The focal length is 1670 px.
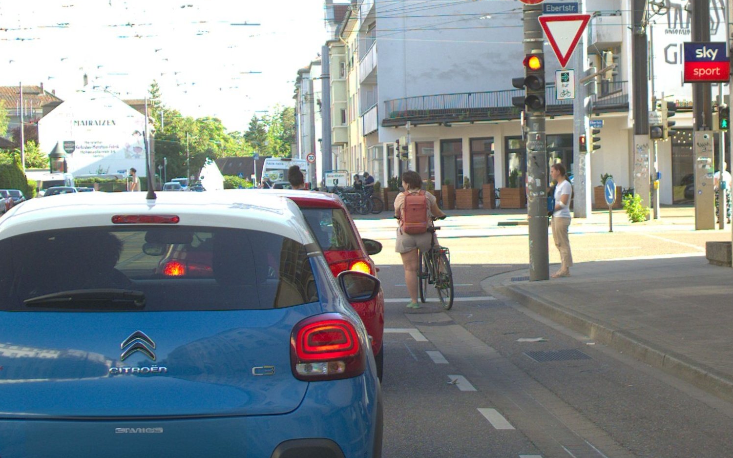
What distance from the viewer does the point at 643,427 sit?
10430mm

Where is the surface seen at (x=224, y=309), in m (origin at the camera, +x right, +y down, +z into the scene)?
(-0.48, 0.27, 5.63)

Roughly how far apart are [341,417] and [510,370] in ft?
27.3

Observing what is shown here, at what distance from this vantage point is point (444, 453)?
9.47m

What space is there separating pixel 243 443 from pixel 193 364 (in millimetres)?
312

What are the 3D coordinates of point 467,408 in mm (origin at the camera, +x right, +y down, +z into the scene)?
(690, 1227, 11496)

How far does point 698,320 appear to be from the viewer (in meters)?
16.0

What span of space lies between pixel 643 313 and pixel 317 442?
11689 millimetres

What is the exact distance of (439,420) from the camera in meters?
10.9

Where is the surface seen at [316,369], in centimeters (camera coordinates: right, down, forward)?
(-17, 48, 574)

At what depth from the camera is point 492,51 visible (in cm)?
7394

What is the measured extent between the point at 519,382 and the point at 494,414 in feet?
6.67

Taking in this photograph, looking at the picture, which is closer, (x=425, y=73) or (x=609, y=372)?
(x=609, y=372)

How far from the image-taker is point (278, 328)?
5.69 metres

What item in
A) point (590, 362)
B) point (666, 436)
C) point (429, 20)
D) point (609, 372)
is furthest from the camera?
point (429, 20)

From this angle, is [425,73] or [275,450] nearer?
[275,450]

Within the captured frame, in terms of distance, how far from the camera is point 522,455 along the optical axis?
9.52 metres

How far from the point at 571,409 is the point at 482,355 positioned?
390 centimetres

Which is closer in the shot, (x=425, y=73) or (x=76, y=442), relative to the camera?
(x=76, y=442)

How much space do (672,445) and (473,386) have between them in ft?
10.3

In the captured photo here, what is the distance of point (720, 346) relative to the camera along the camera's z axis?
44.9 ft

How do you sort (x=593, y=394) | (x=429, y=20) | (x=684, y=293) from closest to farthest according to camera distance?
(x=593, y=394) < (x=684, y=293) < (x=429, y=20)

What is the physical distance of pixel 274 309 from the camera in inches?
222
